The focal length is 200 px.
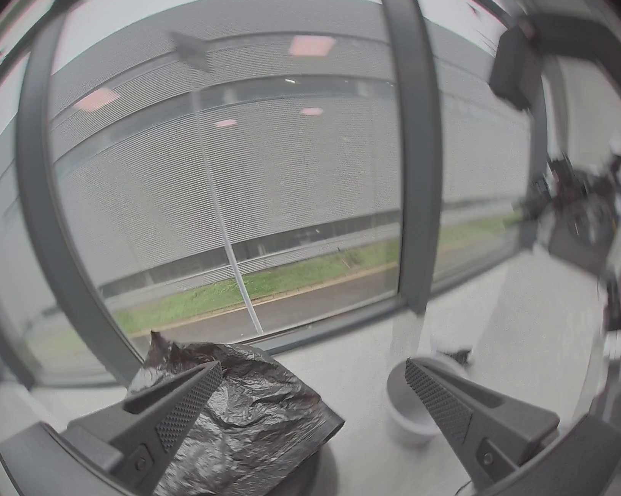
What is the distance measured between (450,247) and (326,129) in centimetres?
93.2

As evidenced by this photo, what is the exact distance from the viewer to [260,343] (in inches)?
31.92

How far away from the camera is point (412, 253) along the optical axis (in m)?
0.817

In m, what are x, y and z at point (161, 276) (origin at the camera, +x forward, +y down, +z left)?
(0.610, 0.094, 0.538)

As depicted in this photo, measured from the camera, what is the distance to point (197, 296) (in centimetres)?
67.5

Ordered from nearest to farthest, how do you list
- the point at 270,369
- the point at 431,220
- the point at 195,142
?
the point at 270,369 → the point at 195,142 → the point at 431,220

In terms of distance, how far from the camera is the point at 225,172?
1.916 feet

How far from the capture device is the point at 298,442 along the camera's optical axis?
15.6cm

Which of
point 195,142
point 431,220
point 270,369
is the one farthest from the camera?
point 431,220

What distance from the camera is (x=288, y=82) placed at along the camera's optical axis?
0.557 m

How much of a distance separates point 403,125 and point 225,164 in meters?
0.681

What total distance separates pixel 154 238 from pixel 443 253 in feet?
4.450

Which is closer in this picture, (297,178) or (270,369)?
(270,369)

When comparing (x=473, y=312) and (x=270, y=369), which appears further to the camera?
(x=473, y=312)

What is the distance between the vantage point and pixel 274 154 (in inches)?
24.16

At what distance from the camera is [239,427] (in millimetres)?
175

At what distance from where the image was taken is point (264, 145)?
0.595 m

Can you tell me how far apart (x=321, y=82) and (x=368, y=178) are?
396 mm

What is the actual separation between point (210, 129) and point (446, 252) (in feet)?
4.106

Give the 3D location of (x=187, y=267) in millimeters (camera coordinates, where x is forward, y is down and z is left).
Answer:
(632, 61, 434)

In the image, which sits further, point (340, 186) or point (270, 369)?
point (340, 186)

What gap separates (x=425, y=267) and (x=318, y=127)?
683 millimetres

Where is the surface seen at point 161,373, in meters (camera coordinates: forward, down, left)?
(0.255, 0.213, 0.262)
